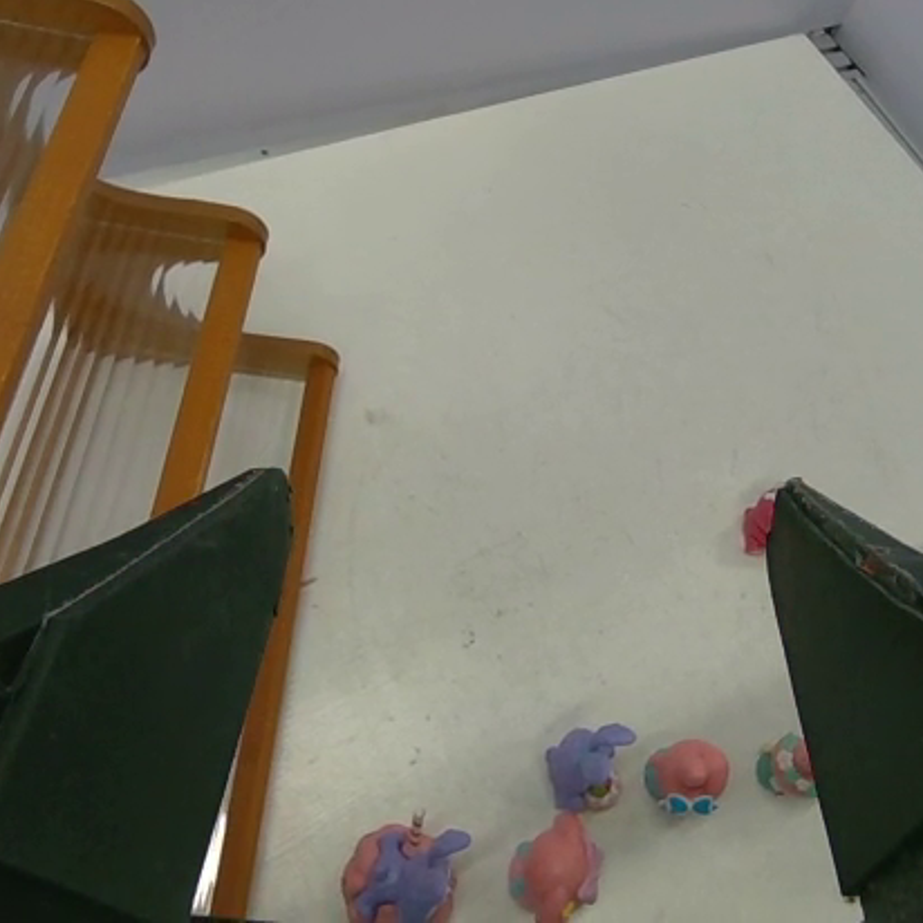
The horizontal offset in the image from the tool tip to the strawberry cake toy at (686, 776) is 8.1cm to the right.
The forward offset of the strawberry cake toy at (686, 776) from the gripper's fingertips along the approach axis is 7.4cm.
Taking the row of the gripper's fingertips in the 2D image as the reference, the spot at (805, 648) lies below it.
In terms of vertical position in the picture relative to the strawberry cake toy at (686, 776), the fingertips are further up.
